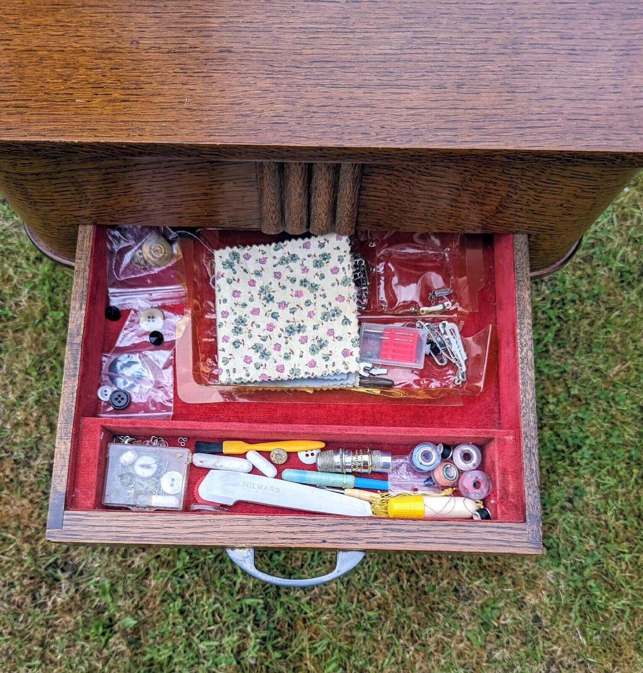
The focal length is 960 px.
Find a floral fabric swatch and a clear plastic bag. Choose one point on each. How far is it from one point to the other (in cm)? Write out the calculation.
Floral fabric swatch: pixel (286, 310), depth ≈ 73.6 cm
Clear plastic bag: pixel (403, 377), depth ≈ 74.9 cm
Offset in the image plane ≈ 10.4 cm
Depth offset = 74.9 - 73.6 = 1.3 cm
Total distance = √(offset in the image plane² + depth offset²) = √(10.4² + 1.3²) = 10.5 cm
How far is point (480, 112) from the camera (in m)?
0.582
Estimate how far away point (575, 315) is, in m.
0.945
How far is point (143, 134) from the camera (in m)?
0.576
